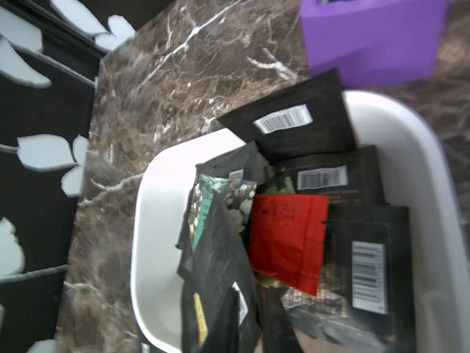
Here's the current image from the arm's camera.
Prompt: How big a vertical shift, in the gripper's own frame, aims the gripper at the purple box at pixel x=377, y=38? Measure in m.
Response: Up: 0.108 m

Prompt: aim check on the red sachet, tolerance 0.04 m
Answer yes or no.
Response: Yes

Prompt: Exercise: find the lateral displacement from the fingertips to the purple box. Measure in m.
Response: Right: 0.083 m

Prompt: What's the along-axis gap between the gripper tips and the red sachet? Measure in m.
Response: 0.034 m

